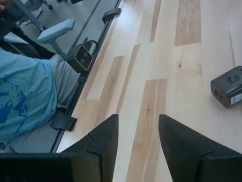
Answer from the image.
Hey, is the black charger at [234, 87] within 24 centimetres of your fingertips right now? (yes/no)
yes
